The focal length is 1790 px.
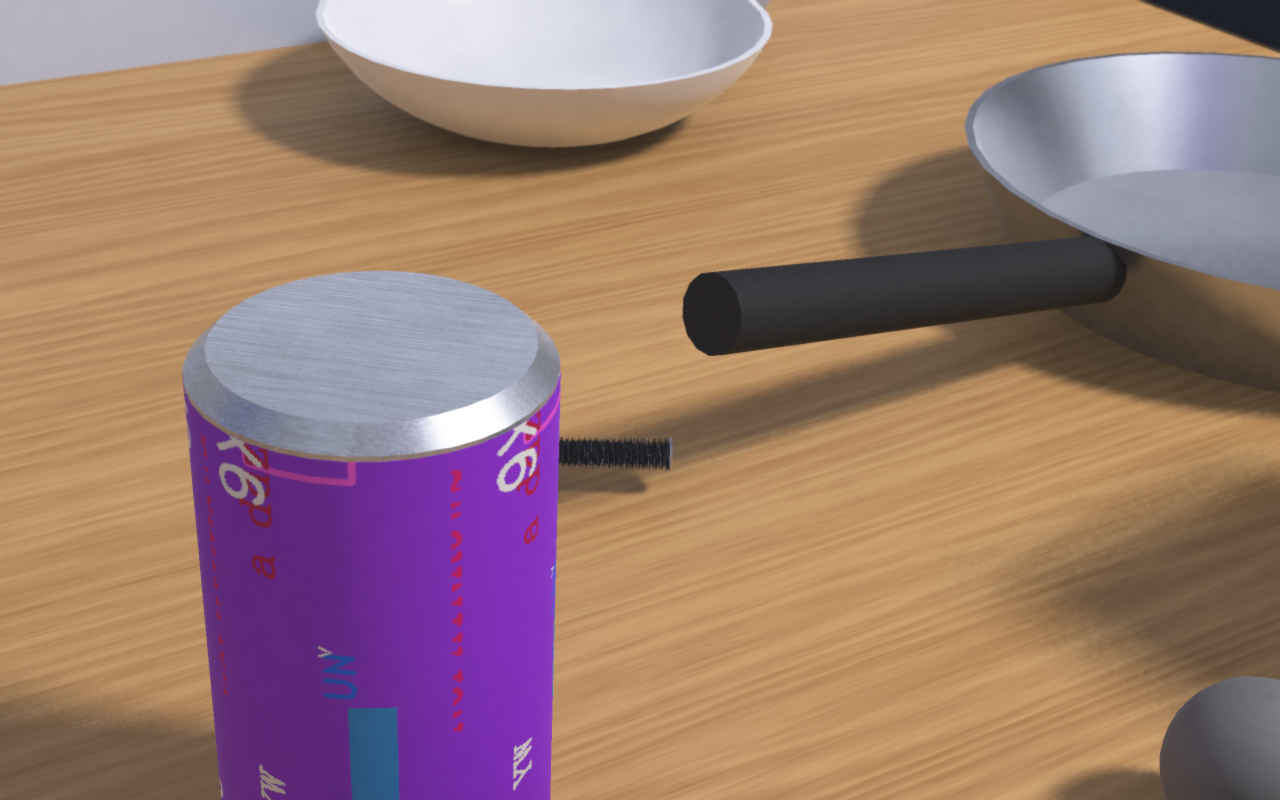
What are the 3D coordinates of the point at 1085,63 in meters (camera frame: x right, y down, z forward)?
(0.180, -0.136, 0.721)

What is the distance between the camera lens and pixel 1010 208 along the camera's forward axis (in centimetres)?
60.6

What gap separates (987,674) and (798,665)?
46 millimetres

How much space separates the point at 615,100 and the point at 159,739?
1.145 ft

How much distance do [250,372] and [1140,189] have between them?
0.494 metres

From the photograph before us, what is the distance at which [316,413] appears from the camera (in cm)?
29.1

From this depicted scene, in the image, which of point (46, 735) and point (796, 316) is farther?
point (796, 316)

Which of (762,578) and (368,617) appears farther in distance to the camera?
(762,578)

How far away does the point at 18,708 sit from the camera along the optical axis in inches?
16.17

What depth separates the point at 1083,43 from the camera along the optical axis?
0.890m

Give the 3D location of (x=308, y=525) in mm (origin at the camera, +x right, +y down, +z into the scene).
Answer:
(-55, 21, 295)

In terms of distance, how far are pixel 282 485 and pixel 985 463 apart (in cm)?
28.4

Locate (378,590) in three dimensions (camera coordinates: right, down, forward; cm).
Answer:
(-4.4, 3.2, 30.0)

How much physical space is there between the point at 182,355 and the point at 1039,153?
34.1 centimetres

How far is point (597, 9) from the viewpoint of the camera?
2.713 feet

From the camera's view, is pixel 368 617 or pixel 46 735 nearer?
pixel 368 617

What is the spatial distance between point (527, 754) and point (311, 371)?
0.088 m

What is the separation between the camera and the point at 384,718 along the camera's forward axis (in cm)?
31.4

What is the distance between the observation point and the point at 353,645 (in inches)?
12.03

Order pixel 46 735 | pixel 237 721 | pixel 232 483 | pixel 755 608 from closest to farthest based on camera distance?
pixel 232 483, pixel 237 721, pixel 46 735, pixel 755 608

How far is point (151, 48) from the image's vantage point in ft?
2.619

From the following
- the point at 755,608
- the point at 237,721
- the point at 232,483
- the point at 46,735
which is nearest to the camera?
the point at 232,483

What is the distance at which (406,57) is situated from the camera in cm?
78.5
